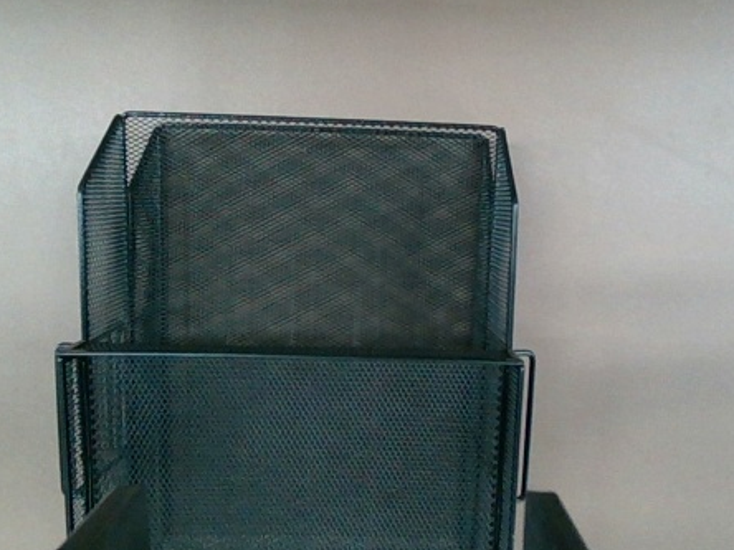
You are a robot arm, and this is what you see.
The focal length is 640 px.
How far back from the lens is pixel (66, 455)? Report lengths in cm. 35.6 centimetres
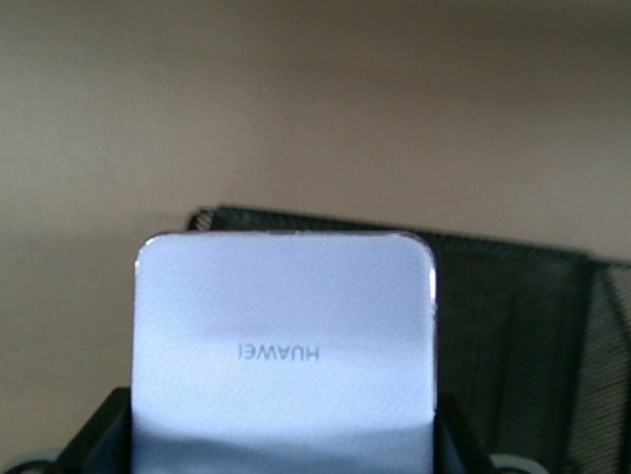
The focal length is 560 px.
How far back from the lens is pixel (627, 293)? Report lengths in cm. 31.5 centimetres
